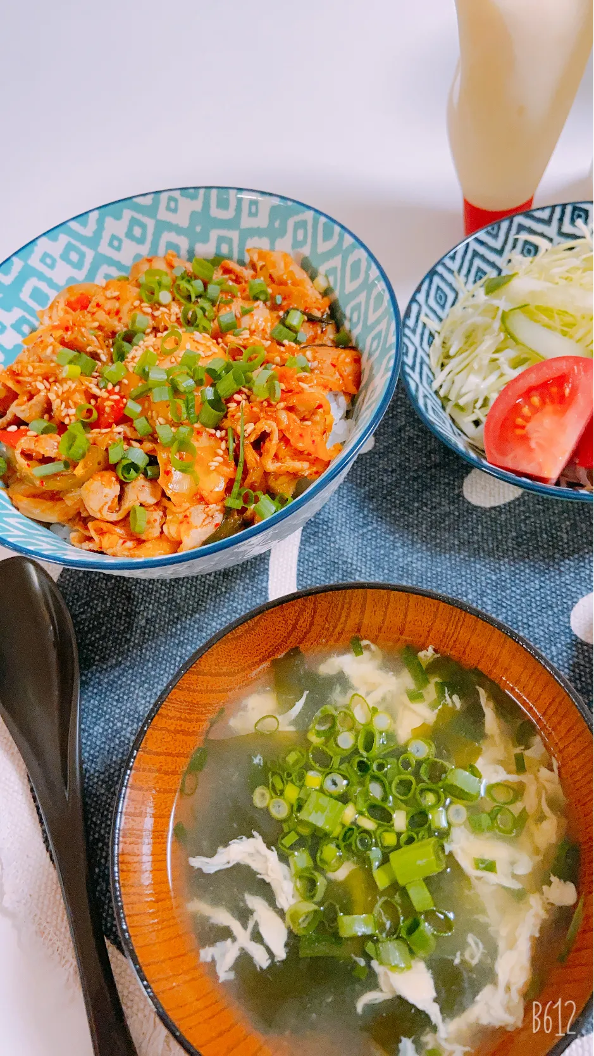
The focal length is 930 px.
Is pixel <351, 125> nearer the camera than the red bottle cap at <489, 214>, or is it the reverse? Reply in plain English. The red bottle cap at <489, 214> is in front.
What is the direct line distance between the red bottle cap at <489, 214> and pixel <545, 335> in inches? Reply in plain English. Around 3.2 inches.
Which is further off, pixel <460, 635> or pixel <545, 335>? Reply in plain English. Pixel <545, 335>.
Looking at this photo, what's the depth of pixel <181, 128> in inches? Reply in plain English. It's roughly 22.9 inches from the lens.
